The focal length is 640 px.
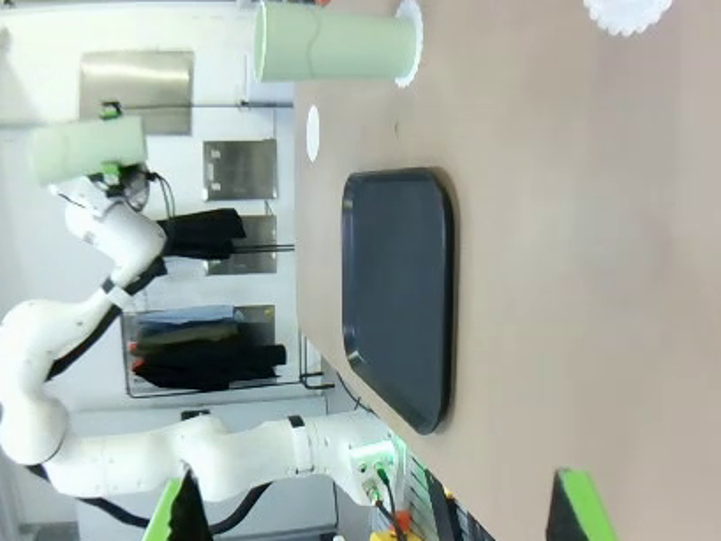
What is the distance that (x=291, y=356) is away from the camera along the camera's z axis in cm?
458.2

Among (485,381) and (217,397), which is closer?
(485,381)

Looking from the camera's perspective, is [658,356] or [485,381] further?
[485,381]

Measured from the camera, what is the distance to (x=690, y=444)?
0.975ft

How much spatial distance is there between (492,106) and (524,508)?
316 mm

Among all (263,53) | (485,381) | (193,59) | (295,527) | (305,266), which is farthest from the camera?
(295,527)

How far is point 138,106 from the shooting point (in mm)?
4175

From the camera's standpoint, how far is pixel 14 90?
3.930 metres

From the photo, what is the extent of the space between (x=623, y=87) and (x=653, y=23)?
4.4cm

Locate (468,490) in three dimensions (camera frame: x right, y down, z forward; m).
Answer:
(0.099, 0.201, 0.555)

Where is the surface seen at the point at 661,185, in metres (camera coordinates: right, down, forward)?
(0.162, -0.047, 0.316)

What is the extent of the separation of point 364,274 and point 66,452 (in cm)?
62.1

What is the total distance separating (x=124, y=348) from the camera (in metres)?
4.330

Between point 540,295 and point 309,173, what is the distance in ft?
2.472

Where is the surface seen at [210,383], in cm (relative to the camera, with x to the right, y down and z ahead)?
(-105.9, 78.8, 437.6)

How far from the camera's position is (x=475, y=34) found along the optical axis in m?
0.511

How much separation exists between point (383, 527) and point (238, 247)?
3359 millimetres

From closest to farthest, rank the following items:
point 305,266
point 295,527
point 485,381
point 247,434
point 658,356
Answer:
point 658,356 < point 485,381 < point 247,434 < point 305,266 < point 295,527

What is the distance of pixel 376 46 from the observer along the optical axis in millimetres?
621

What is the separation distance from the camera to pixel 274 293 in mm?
4529

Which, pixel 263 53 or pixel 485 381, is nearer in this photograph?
pixel 485 381

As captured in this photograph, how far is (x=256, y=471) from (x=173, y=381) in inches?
136.68

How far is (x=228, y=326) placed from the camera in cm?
437.2
